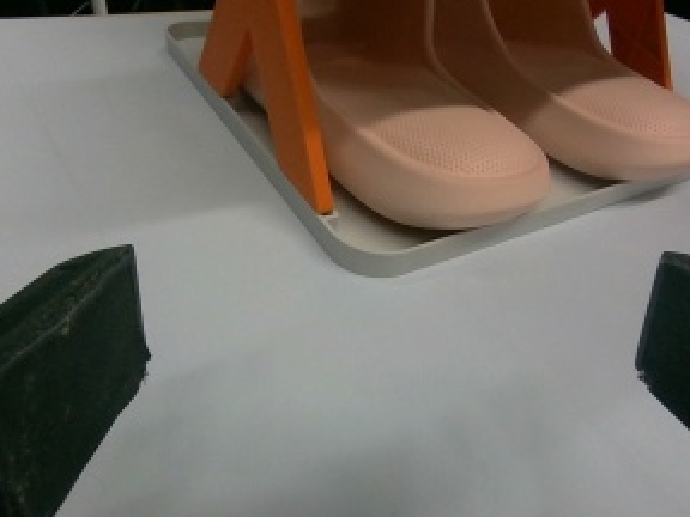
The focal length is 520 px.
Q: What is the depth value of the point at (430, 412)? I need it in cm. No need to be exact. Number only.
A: 16
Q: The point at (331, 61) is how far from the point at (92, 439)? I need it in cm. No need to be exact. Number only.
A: 23
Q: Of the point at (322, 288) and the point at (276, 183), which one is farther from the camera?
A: point at (276, 183)
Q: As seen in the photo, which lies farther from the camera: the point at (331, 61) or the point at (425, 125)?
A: point at (331, 61)
